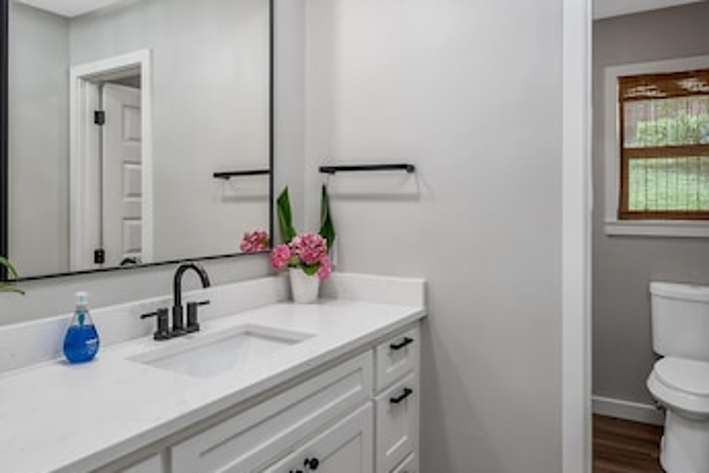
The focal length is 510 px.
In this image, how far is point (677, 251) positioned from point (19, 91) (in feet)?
9.97

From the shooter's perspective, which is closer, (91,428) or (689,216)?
(91,428)

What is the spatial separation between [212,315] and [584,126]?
141 centimetres

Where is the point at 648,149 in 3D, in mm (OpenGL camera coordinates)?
(1740, 522, -2887)

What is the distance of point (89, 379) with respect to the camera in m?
1.26

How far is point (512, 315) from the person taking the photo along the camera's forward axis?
180 cm

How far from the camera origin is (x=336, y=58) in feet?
7.00

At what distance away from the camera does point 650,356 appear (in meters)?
2.88

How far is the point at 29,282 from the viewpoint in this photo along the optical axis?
1368 mm

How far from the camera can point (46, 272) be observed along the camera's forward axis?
1.40 metres

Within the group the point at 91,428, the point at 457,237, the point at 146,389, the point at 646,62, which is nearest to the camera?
the point at 91,428

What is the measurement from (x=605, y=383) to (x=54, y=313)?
2904 mm

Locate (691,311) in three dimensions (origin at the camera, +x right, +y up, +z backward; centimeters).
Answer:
(176, -38, -259)

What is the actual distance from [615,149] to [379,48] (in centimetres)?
176

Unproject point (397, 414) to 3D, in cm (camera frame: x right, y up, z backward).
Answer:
(16, -61, -183)

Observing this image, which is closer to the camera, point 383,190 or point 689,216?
point 383,190

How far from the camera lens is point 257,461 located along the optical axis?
1235 mm

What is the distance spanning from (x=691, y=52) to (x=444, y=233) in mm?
2000

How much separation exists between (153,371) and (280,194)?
0.97m

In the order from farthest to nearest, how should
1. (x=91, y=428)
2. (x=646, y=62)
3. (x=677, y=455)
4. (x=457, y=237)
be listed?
(x=646, y=62)
(x=677, y=455)
(x=457, y=237)
(x=91, y=428)

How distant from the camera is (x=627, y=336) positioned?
295 centimetres

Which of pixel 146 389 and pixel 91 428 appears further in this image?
pixel 146 389

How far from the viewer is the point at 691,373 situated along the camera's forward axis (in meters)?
2.36
